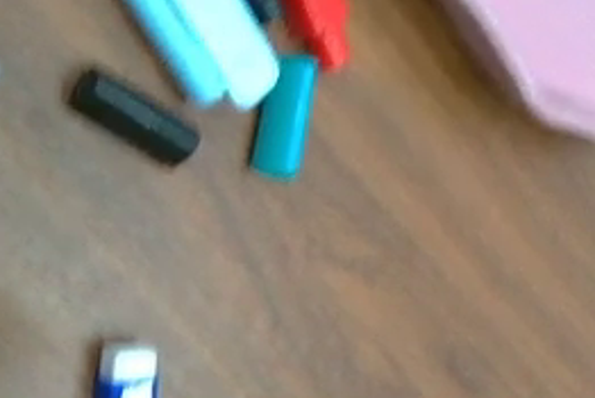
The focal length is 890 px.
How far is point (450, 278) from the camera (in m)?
0.274
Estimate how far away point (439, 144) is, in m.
0.266
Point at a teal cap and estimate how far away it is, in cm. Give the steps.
Position in the image: (285, 110)
Opposite edges: (274, 175), (295, 54)
Apparent span = √((295 − 274)² + (175 − 54)²) = 123 px
Physical span ≈ 3.2 cm
Distance = focal length × physical span ÷ apparent span = 890 × 3.2 ÷ 123 = 23.2 cm
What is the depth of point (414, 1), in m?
0.255
